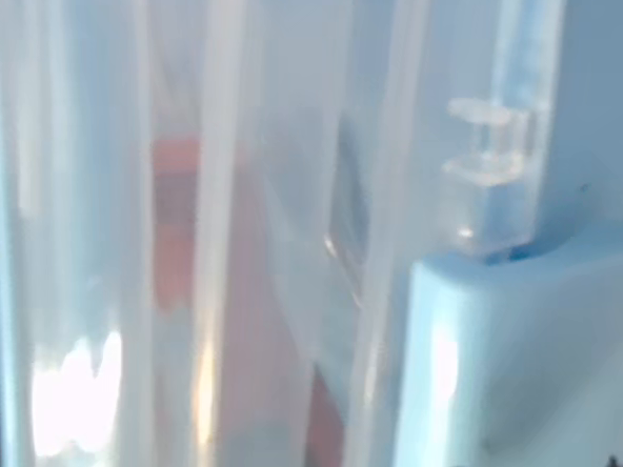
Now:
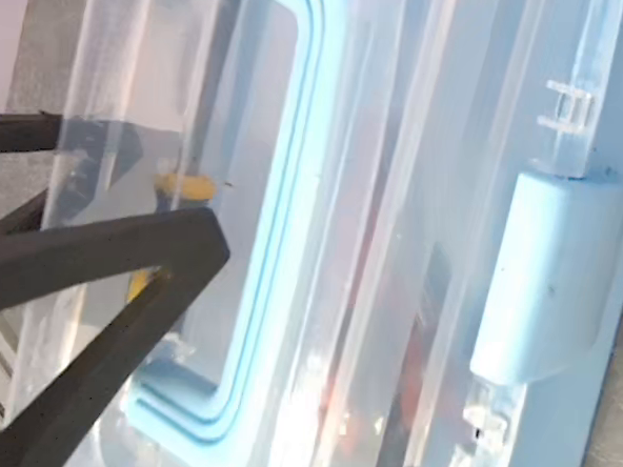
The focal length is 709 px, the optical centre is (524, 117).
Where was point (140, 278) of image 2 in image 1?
moved
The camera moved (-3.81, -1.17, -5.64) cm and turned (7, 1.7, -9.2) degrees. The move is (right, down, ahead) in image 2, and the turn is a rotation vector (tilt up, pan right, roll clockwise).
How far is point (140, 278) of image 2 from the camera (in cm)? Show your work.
In image 1: it moved, so can't triangulate
Estimated depth ≈ 17.2 cm
